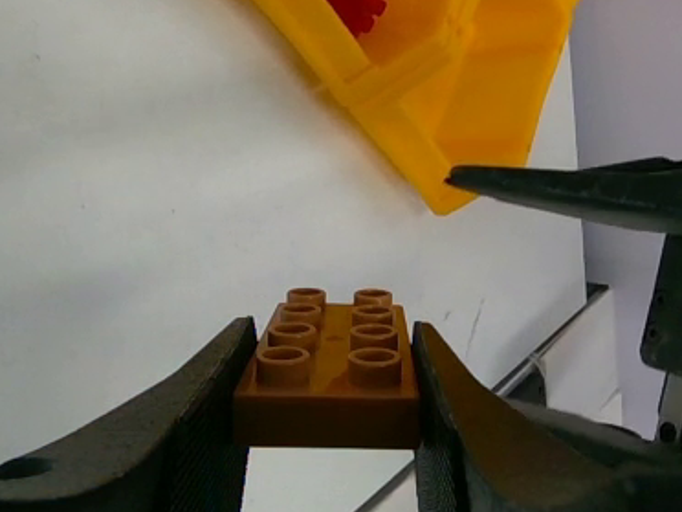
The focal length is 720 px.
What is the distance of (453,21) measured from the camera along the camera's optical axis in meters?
0.402

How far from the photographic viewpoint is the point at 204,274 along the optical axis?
1.254ft

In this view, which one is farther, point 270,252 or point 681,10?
point 681,10

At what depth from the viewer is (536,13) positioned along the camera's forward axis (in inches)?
20.48

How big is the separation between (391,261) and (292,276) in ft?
0.320

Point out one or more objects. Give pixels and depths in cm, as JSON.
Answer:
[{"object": "brown lego", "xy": [325, 397], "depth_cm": 11.5}]

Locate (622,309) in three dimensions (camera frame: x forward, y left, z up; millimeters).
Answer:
(812, -322, -61)

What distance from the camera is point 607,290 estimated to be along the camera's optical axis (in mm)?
802

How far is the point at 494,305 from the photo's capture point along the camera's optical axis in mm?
622

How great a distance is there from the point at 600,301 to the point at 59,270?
620 millimetres

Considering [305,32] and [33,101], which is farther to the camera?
[305,32]

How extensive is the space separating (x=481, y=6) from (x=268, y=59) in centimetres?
21.6

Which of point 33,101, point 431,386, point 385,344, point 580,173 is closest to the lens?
point 431,386

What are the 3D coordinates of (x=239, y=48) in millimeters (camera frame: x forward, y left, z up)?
(387, 55, 112)

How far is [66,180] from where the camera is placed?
320mm

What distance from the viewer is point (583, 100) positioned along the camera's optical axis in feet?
2.450

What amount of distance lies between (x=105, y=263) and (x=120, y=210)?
26 millimetres

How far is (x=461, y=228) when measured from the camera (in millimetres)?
574
